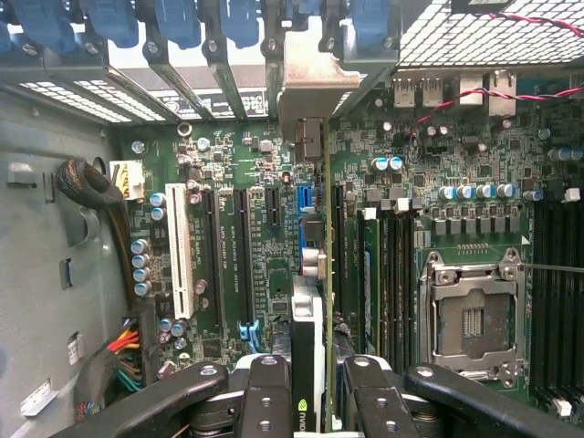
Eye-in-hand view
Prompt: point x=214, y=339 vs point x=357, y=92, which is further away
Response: Point x=214, y=339.

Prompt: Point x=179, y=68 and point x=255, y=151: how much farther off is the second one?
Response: ~103 mm.

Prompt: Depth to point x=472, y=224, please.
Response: ~237 mm.

